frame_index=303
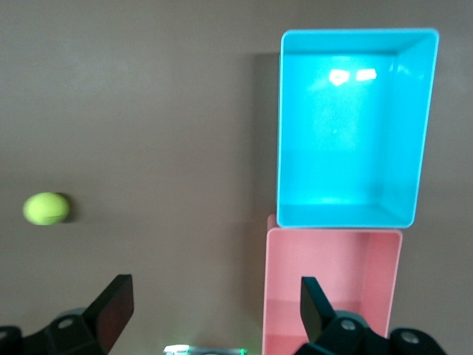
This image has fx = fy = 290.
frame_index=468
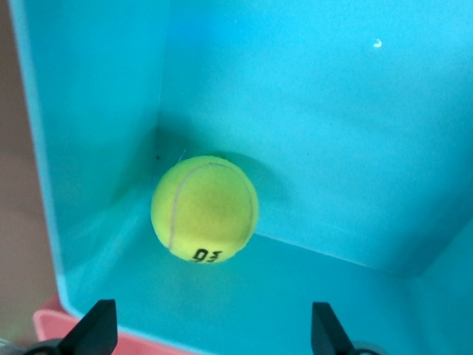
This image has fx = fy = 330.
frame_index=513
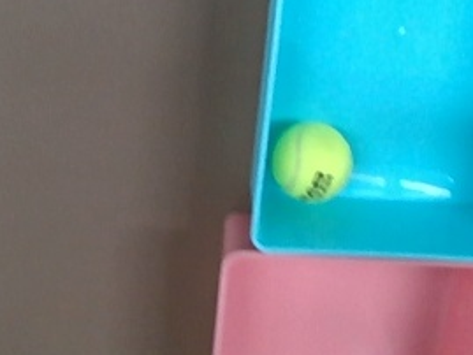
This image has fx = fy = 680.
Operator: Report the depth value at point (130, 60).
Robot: Maybe 21.9 inches.
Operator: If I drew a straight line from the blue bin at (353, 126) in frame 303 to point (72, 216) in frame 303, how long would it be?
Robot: They're about 24.2 inches apart.
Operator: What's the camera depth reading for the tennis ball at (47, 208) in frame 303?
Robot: Looks like 22.1 inches.
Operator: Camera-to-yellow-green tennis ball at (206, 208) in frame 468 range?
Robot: Maybe 7.4 inches.
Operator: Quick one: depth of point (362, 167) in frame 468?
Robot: Approximately 8.2 inches.
